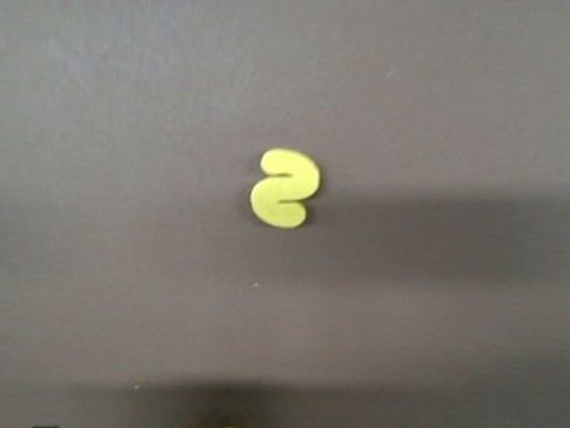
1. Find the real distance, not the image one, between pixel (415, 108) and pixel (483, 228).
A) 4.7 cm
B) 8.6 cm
A
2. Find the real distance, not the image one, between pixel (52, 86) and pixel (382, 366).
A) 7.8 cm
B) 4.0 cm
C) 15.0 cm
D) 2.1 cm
C
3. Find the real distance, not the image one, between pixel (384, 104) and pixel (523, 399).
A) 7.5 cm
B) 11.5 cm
B
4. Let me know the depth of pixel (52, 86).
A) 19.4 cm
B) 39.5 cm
A
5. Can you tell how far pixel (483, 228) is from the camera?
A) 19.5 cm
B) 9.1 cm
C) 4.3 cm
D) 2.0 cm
A
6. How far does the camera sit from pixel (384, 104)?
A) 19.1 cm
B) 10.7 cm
A
